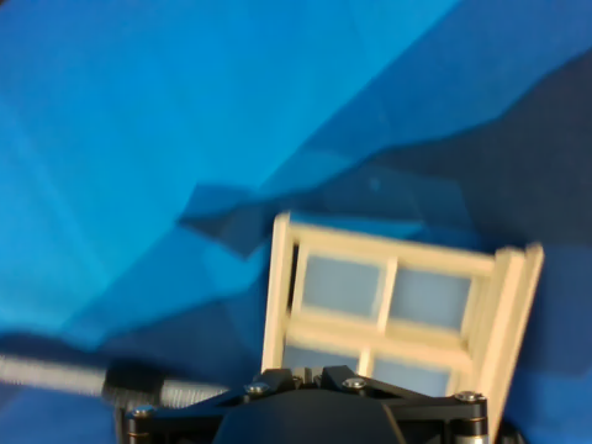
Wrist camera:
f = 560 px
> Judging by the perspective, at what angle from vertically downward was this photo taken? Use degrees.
19
